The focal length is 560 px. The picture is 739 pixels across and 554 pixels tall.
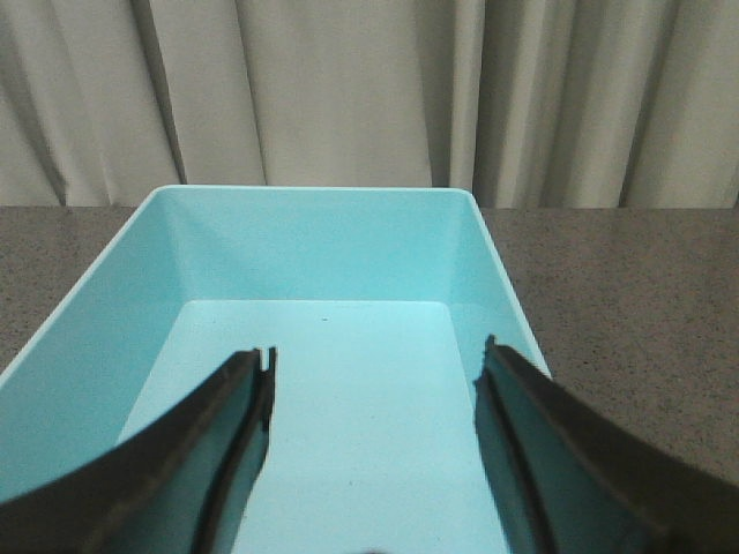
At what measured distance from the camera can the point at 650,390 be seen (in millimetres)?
392

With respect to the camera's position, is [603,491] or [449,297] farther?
[449,297]

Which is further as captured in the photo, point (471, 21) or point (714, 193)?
point (714, 193)

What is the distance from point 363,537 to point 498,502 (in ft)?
0.695

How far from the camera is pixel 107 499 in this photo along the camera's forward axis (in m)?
0.066

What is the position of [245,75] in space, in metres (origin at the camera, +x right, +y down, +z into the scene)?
(-0.126, -0.177, 0.571)

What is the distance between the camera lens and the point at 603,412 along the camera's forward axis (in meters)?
0.372

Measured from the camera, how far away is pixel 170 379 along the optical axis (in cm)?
39.2

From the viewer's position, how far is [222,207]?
434mm

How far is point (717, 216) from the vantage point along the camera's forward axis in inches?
25.18

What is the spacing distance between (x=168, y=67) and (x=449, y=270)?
1.098 feet

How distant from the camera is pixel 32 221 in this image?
607 mm

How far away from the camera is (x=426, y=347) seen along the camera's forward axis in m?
0.421

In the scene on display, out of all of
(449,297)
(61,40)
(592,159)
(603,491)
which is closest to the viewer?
(603,491)

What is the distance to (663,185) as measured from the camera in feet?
2.194

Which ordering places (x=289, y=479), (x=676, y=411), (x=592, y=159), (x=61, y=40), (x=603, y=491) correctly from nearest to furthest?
(x=603, y=491) < (x=289, y=479) < (x=676, y=411) < (x=61, y=40) < (x=592, y=159)

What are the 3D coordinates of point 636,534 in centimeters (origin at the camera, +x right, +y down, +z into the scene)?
(2.9, 3.1, 6.2)

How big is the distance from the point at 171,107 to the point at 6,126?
16.8 centimetres

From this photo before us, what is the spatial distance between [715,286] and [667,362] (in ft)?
0.460

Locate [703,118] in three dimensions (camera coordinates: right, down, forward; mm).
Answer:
(361, -144, 619)

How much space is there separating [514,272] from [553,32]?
262 millimetres

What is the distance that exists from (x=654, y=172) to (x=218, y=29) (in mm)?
506

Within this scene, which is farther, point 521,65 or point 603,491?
point 521,65
